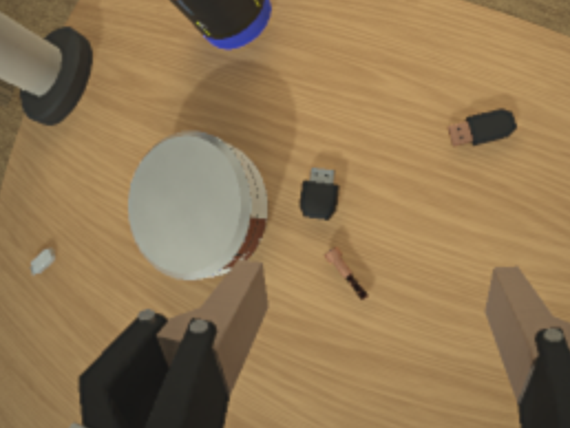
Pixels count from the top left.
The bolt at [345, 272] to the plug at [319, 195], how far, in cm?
4.5 cm
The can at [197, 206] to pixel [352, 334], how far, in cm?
11.2 cm
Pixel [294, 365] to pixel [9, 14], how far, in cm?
276.0 cm
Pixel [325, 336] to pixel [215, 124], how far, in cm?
15.0 cm
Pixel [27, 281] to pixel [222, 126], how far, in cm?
24.5 cm
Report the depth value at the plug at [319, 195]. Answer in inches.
8.3 in
